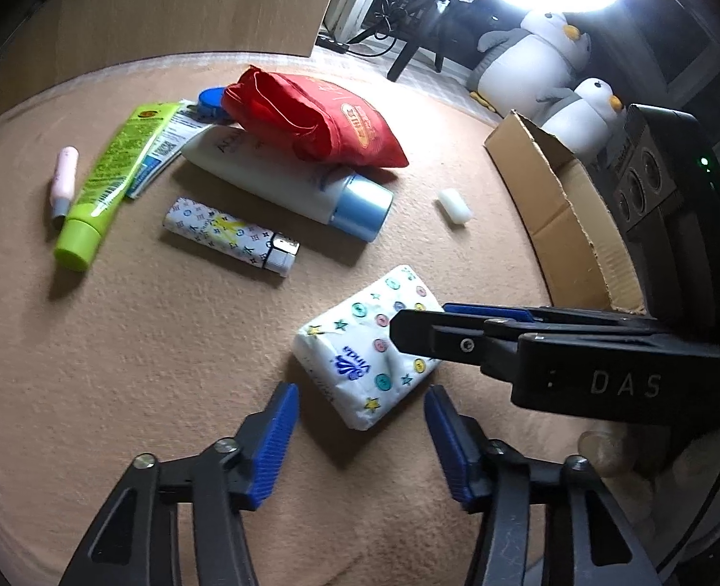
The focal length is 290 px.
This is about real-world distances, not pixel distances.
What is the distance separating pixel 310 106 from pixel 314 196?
0.05 m

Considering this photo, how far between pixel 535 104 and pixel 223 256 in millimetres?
519

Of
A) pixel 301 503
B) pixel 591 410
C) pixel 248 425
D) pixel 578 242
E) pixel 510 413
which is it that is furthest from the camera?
pixel 578 242

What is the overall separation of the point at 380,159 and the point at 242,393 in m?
0.17

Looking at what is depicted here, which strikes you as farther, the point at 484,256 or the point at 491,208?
the point at 491,208

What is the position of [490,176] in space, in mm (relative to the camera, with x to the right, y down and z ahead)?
(147, -133, 292)

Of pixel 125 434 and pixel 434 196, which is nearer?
pixel 125 434

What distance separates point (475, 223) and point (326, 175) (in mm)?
146

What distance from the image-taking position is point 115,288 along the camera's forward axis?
120mm

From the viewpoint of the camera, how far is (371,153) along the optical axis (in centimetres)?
16.6

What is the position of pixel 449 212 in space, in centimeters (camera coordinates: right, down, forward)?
(7.2, -6.6, 22.6)

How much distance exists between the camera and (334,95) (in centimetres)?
15.4

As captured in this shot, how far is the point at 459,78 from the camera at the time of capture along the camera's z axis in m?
0.44

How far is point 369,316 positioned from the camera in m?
0.14

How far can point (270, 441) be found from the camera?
7.8 cm

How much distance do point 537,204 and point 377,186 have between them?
0.19 metres

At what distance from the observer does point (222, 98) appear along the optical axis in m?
0.14

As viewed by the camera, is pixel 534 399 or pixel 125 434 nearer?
pixel 534 399

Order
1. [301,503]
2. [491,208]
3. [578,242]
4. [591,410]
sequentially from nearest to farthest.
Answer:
1. [591,410]
2. [301,503]
3. [578,242]
4. [491,208]

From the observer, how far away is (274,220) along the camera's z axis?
172mm

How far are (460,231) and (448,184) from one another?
55 millimetres

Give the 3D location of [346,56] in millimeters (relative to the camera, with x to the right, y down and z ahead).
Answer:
(-19, -340, 322)

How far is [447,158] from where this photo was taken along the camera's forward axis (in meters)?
0.27
